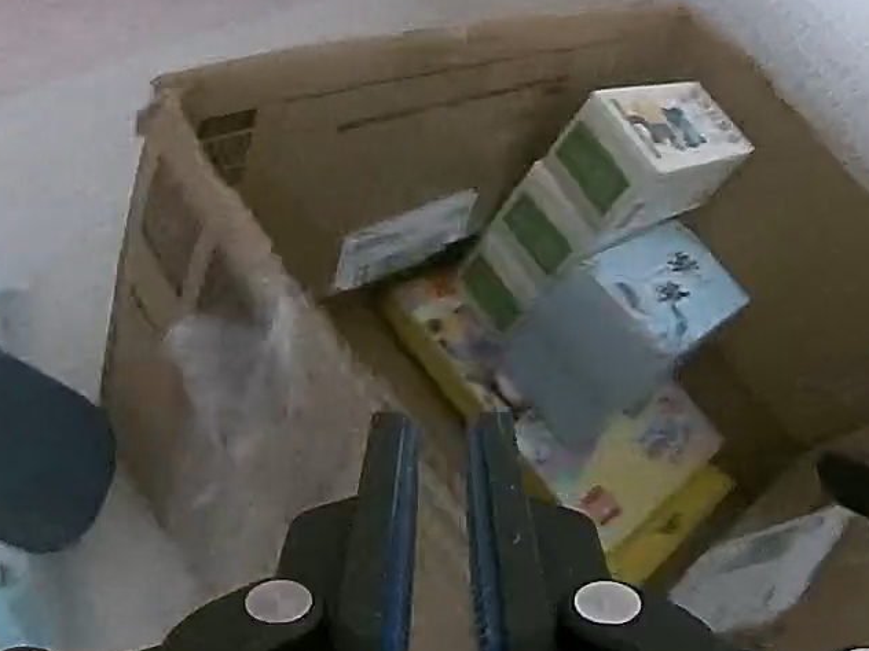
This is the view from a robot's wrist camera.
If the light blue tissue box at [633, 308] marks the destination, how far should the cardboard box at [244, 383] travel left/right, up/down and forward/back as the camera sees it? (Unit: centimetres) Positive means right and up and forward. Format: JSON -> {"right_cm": 13.3, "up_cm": 0.8, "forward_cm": 14.0}
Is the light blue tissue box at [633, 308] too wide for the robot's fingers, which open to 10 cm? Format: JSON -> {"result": false}
